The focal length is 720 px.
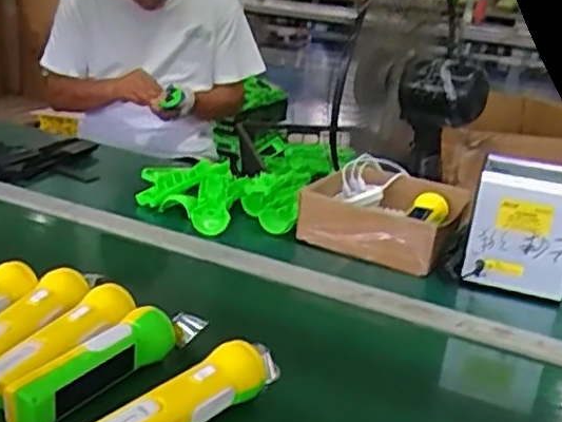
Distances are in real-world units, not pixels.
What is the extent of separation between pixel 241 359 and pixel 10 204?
64.7 centimetres

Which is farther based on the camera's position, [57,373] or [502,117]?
[502,117]

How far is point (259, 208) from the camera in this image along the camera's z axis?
106.2 centimetres

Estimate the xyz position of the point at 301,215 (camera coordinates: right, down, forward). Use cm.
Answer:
(2.7, 0.7, 98.0)

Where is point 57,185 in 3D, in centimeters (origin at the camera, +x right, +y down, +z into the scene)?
(-37.4, -4.3, 119.9)

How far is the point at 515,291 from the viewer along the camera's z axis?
884mm

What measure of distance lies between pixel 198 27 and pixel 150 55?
156mm

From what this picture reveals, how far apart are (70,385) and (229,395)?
0.421 feet

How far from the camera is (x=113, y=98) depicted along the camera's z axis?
5.909ft

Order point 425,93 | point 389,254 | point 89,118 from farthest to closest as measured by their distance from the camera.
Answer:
point 89,118
point 425,93
point 389,254

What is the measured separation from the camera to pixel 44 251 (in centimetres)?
119.0

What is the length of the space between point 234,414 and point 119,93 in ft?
4.241

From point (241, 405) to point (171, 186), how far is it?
0.529 m

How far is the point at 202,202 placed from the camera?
102.0 cm

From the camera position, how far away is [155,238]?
3.084 ft

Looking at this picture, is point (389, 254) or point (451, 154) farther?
point (451, 154)

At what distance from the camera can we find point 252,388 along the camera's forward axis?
0.612 meters

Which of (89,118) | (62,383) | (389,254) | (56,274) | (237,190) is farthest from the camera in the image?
(89,118)

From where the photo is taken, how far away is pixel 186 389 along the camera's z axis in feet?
1.887

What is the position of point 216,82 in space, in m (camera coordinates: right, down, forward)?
(-0.165, -0.329, 1.855)

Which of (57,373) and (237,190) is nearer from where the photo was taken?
(57,373)

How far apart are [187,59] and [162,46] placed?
7.1 centimetres

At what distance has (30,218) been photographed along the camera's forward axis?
1140 millimetres
